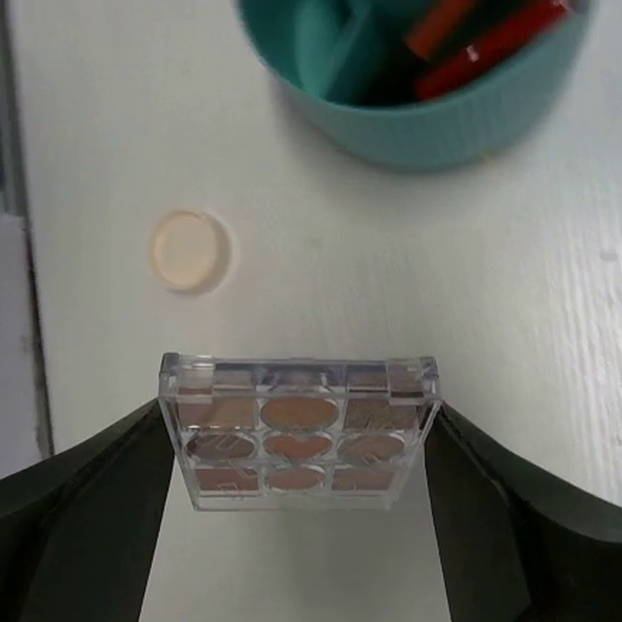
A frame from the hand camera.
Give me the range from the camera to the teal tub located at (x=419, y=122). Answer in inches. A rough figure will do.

9

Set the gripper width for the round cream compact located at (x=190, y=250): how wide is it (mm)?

51

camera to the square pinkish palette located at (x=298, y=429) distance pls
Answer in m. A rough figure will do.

0.14

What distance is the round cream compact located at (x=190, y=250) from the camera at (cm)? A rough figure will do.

33

